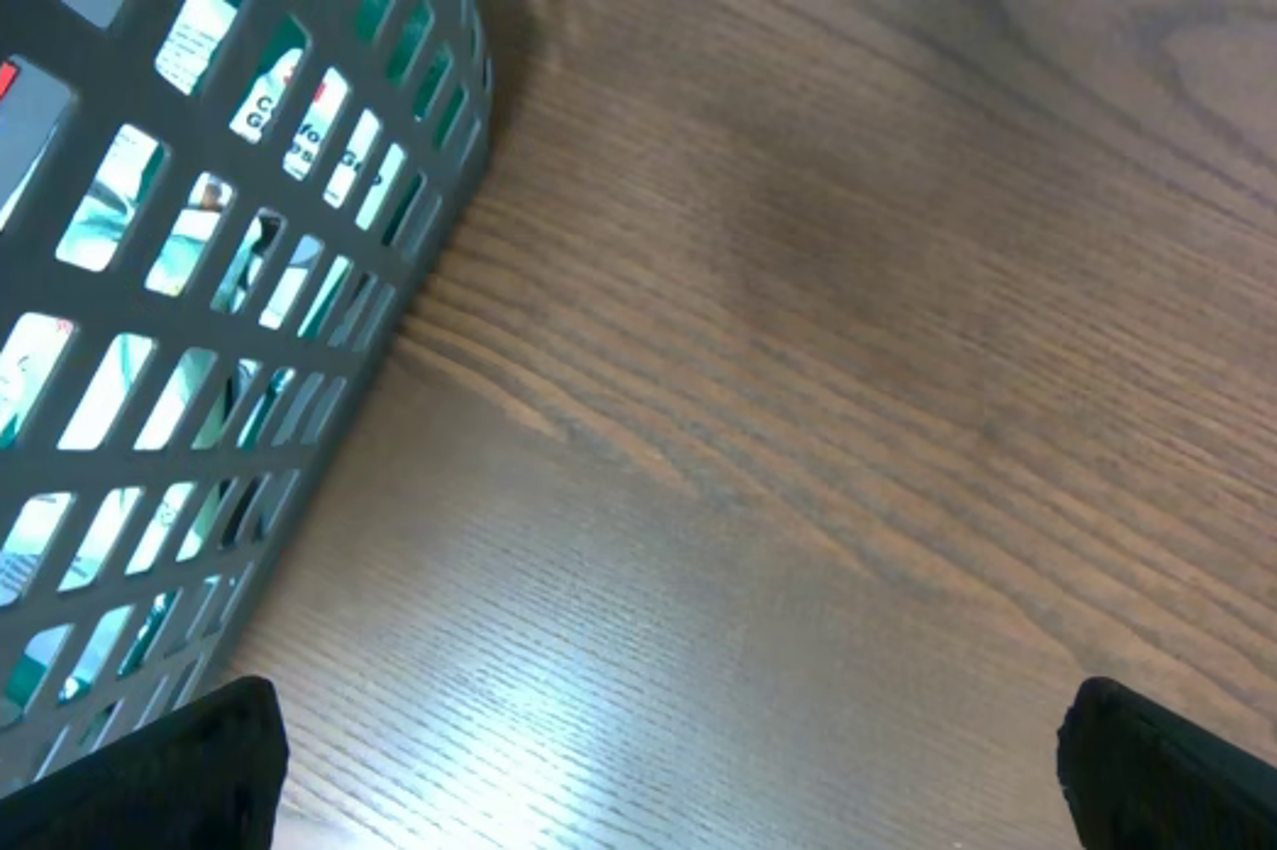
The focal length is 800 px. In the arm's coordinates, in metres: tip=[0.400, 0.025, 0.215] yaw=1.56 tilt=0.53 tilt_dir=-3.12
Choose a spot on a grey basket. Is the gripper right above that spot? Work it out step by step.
Grey basket: at (201, 289)
Going straight down, the gripper lands at: (681, 566)
Error right in the picture ≈ -0.111 m
Error up in the picture ≈ 0.074 m
Picture right, in the arm's axes = (cos(yaw), sin(yaw)) = (cos(1.56), sin(1.56)) = (0.011, 1.000)
Picture up, in the arm's axes = (-sin(yaw), cos(yaw)) = (-1.000, 0.011)
Move = error right × picture right + error up × picture up = -0.111 × (0.011, 1.000) + 0.074 × (-1.000, 0.011) = (-0.075, -0.110) m
New position = tip + move = (0.400, 0.025) + (-0.075, -0.110) = (0.325, -0.085) m
Distance to move = √((-0.075)² + (-0.110)²) = 0.133 m
Lined up (within 0.02 m)? 0.133 ≥ 0.02, so no
